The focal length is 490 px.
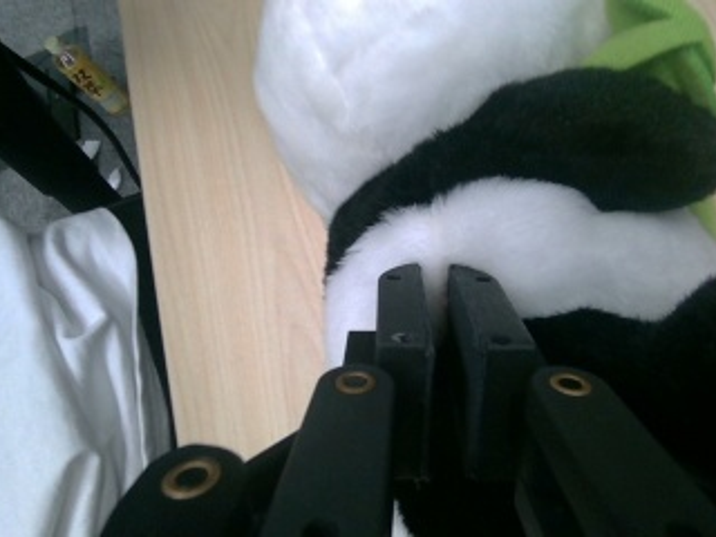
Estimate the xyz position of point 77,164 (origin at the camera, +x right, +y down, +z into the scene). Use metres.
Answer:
(-0.276, -0.103, 0.493)

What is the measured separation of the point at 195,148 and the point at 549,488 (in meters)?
0.27

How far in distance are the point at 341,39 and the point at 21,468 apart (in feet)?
0.92

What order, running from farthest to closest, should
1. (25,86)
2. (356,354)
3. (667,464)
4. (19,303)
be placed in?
(25,86), (19,303), (356,354), (667,464)

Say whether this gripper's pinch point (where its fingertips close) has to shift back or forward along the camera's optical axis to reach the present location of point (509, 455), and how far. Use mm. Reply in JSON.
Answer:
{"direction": "back", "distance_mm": 37}

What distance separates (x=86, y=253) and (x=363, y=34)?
0.30 meters

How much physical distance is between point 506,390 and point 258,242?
0.20 meters

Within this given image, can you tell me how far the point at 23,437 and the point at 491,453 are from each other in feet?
0.96

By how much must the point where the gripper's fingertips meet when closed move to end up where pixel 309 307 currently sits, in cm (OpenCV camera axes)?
(-3.8, 1.2, 12.6)

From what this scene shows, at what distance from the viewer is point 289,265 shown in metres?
0.25

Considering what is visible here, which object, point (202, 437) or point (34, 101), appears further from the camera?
point (34, 101)

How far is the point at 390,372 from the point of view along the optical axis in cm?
7.5

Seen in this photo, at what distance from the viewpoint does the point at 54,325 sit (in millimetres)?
311

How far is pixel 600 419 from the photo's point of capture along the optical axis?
0.06 meters

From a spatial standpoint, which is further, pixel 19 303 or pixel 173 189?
pixel 19 303

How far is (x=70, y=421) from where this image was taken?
0.28 meters

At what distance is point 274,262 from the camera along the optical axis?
249 mm

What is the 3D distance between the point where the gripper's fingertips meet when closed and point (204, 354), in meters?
0.16

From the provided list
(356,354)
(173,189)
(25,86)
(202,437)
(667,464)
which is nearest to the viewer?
(667,464)

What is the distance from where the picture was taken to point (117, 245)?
0.36m

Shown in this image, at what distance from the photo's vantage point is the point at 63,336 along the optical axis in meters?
0.31

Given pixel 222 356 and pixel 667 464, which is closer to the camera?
pixel 667 464

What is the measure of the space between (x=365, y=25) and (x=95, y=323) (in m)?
0.27

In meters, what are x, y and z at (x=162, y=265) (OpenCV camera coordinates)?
(-0.103, -0.002, 0.262)

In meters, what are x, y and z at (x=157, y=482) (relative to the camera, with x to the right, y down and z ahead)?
(-0.022, 0.023, 0.054)

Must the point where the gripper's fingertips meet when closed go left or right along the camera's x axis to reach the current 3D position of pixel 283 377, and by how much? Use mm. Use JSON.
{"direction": "left", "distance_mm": 50}

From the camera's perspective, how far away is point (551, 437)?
0.06 meters
